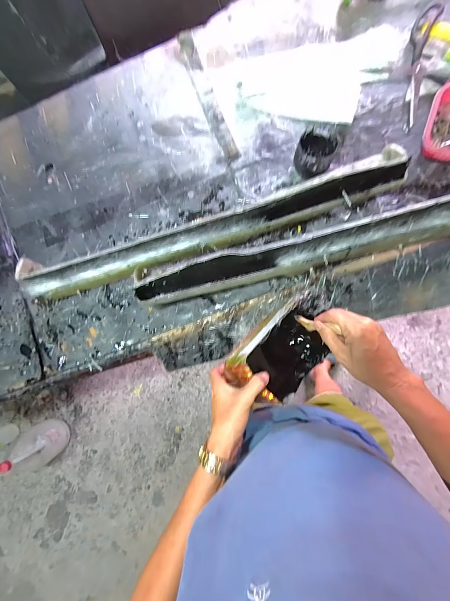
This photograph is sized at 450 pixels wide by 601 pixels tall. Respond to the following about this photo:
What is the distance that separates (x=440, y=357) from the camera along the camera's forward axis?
1.28 m

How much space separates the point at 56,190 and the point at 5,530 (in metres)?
1.67

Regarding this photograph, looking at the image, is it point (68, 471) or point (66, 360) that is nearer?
point (66, 360)

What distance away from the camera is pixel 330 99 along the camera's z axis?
0.59 metres

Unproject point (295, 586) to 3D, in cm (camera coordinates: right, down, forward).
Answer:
(5.4, 21.8, 20.8)

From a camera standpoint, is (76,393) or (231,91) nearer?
(231,91)

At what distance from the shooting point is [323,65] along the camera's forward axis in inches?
23.14

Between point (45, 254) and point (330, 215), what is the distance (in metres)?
0.67

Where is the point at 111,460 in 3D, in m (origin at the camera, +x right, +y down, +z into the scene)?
(-0.553, 0.778, 1.324)

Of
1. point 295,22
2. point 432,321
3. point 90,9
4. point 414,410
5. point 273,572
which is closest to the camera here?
point 273,572

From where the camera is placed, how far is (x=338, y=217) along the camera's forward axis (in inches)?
23.03

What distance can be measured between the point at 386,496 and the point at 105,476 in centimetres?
144.8

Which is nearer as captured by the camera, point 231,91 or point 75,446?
point 231,91

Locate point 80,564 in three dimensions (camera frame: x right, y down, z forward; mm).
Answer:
(-696, 1264, 1303)

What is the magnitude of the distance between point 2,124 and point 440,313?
1762mm

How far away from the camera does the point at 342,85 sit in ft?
1.91

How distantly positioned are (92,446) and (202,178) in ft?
4.48

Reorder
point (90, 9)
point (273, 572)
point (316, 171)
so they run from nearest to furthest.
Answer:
point (273, 572), point (316, 171), point (90, 9)

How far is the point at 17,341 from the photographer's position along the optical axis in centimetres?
63.4

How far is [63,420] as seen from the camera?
1.32 meters

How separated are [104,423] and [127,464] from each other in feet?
0.73

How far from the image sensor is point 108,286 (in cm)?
65.0

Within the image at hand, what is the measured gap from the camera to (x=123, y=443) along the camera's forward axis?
1328 millimetres
